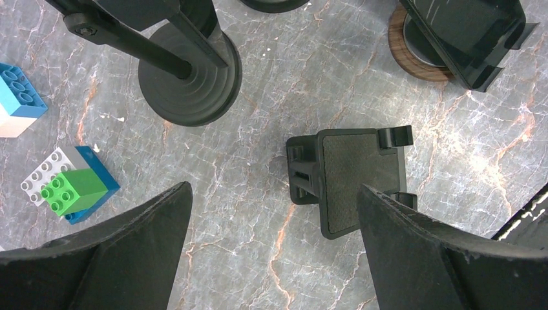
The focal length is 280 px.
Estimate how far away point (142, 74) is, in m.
0.297
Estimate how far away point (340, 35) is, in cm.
28.0
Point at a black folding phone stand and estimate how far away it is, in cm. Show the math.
Location: (341, 158)
Endpoints: (348, 129), (355, 229)
Apparent size = √((355 − 348)² + (229 − 129)²) = 100 px
Actual size ≈ 6.6 cm
Depth = focal length × actual size ÷ apparent size = 280 × 6.6 ÷ 100 = 18.5 cm
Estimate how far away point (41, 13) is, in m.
0.326
